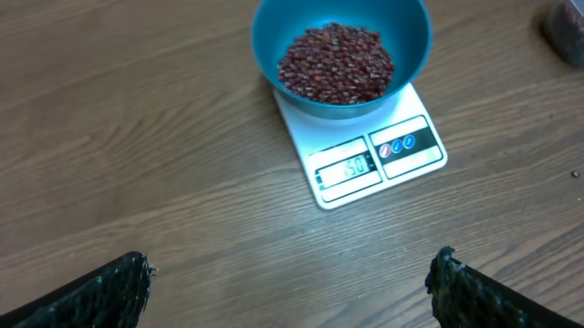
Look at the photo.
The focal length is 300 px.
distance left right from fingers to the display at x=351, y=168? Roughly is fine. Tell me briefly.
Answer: 64 millimetres right, roughly.
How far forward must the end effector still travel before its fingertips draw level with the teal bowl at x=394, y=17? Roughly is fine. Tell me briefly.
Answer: That'd be 282 millimetres.
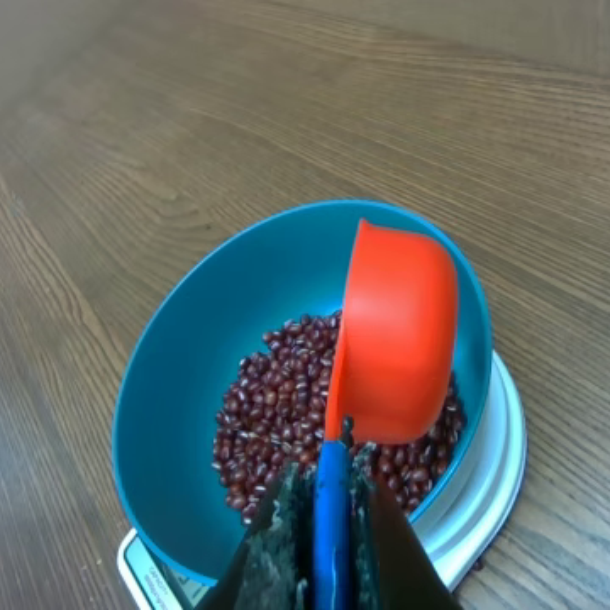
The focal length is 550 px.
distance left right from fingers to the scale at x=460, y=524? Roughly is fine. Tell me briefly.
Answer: 45 millimetres right, roughly.
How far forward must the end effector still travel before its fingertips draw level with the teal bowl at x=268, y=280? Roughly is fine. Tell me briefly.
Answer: That'd be 196 millimetres.
